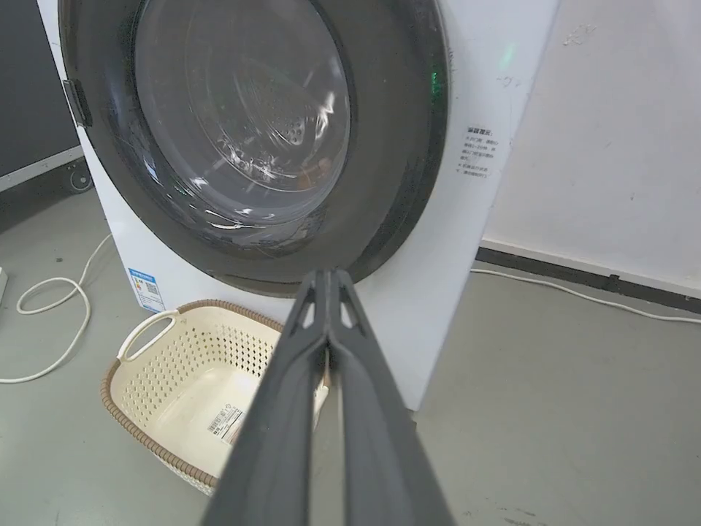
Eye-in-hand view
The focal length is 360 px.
The direct distance between the surface at (601, 369) and the surface at (342, 234) works out to 66.9 cm.
The direct distance between the door located at (396, 145) and the surface at (635, 231) works out to 79.8 cm.
The direct distance between the surface at (483, 435) and the surface at (611, 284) works out to 57.1 cm.
The direct distance between the surface at (125, 92) and the surface at (86, 104) works out to 5.6 cm.
Along the camera's viewing axis, the door located at (396, 145) is 33.5 cm out.
